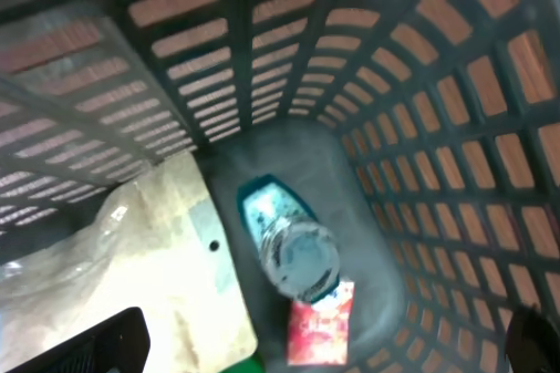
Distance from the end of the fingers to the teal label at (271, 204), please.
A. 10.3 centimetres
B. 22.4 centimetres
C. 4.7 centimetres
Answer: A.
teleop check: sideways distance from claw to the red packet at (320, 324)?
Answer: Left: 0.7 centimetres
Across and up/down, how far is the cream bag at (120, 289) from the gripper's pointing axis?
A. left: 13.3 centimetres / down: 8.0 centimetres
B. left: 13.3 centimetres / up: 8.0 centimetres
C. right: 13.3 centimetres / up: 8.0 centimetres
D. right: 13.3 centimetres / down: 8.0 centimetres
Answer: A.
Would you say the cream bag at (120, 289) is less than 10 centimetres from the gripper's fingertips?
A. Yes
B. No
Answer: B.
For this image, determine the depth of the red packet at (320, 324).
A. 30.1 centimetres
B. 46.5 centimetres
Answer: A.
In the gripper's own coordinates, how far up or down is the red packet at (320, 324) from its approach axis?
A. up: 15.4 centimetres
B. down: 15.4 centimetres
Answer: B.
